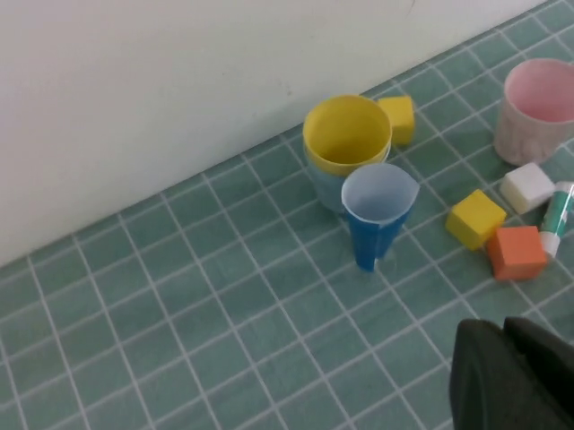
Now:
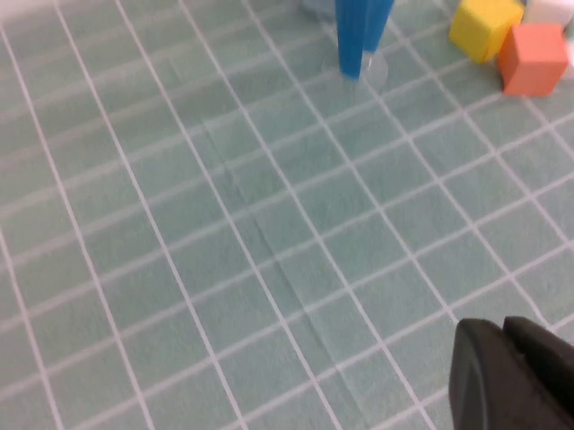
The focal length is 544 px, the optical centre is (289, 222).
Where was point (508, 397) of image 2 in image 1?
on the gripper
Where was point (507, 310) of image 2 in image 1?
out of view
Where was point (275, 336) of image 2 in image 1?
out of view
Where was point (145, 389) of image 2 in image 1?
out of view
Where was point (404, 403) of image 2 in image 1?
out of view
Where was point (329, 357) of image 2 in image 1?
out of view
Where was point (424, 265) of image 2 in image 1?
out of view
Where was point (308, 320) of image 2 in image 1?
out of view
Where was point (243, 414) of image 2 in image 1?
out of view
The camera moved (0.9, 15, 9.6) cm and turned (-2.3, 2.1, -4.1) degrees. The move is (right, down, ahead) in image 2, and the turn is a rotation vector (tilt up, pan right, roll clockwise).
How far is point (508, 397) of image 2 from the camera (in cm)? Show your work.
Same point in image 1: it moves with the camera, so can't triangulate
Depth ~ 8.3 cm
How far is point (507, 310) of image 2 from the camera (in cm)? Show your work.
Same point in image 1: out of view, so can't triangulate
Depth ~ 36.4 cm
